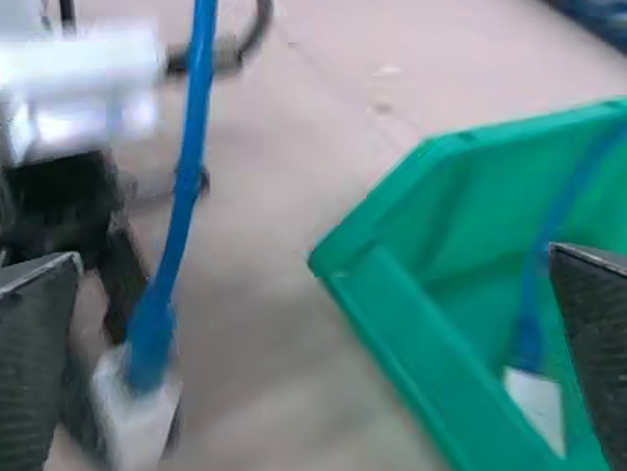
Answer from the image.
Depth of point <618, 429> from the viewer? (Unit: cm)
8.6 cm
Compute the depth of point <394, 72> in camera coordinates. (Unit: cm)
42.4 cm
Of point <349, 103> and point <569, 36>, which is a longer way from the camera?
point <569, 36>
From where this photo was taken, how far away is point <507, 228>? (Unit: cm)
28.2 cm
